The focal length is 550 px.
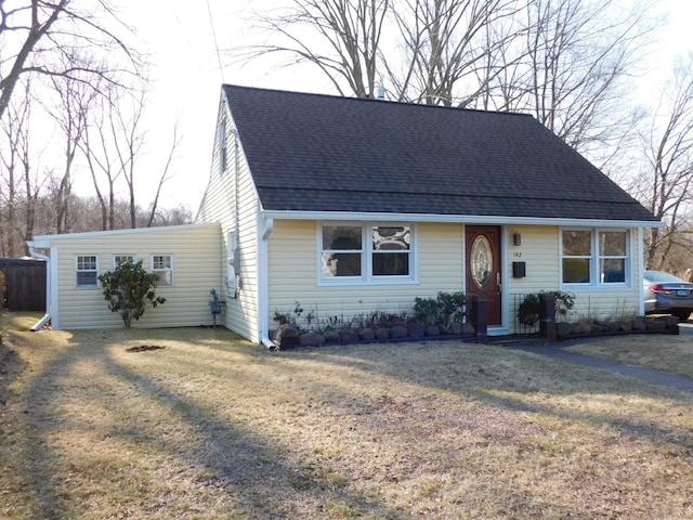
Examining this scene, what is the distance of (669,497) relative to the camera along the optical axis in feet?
12.0

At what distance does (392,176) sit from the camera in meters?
11.5

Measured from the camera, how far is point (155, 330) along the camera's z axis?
1241 cm

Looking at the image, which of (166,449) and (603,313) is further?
(603,313)

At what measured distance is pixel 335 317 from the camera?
10562mm

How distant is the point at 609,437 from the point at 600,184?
33.1 feet

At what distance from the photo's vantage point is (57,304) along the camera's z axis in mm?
12875

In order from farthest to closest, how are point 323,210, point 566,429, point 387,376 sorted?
point 323,210 → point 387,376 → point 566,429

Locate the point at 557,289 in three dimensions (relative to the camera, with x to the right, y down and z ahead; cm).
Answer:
(469, 66, 1223)

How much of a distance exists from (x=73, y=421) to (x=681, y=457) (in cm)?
533

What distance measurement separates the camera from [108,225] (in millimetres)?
31328

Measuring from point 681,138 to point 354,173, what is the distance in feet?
79.5

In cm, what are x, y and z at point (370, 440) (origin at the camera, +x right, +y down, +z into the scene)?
(21, 155, 471)

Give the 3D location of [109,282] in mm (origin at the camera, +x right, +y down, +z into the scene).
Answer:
(-5406, 507, 12547)

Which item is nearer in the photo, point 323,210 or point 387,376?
point 387,376

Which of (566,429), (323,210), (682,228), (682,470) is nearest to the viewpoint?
(682,470)

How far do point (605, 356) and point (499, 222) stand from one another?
3.34m

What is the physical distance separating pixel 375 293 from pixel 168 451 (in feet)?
22.3

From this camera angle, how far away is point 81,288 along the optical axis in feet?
43.0

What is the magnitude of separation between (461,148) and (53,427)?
10975 mm

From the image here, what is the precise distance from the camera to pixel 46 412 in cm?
558

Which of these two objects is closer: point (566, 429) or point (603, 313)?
point (566, 429)

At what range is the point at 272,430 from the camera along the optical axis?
4992 mm
